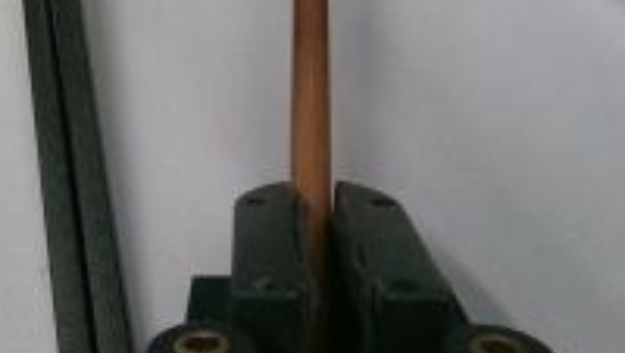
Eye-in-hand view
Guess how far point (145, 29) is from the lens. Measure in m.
0.142 m
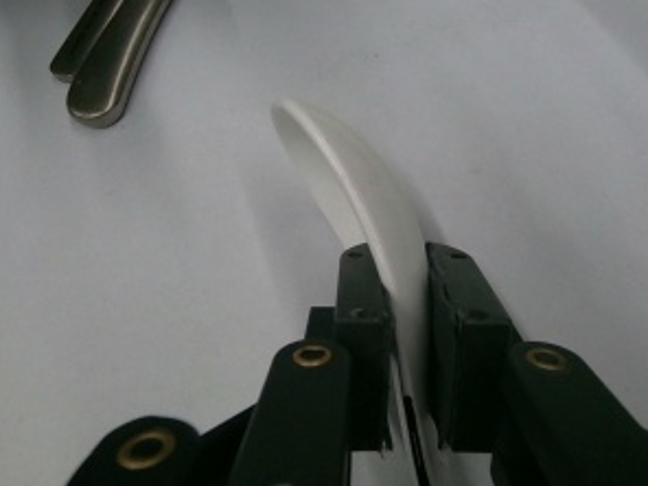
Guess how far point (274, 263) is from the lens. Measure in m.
0.123 m
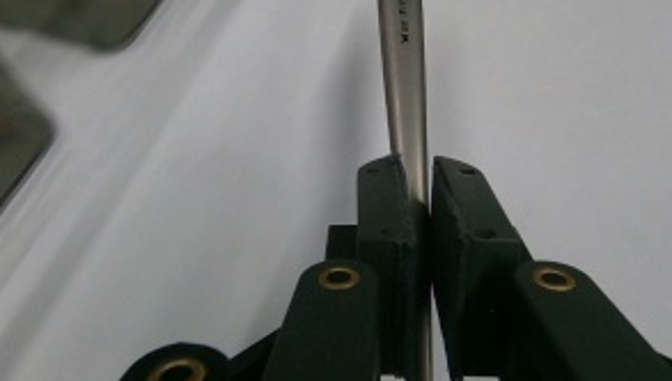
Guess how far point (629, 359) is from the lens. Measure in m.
0.055 m
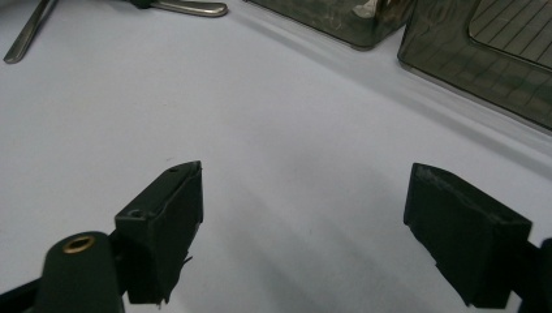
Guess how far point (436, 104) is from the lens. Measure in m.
0.171 m
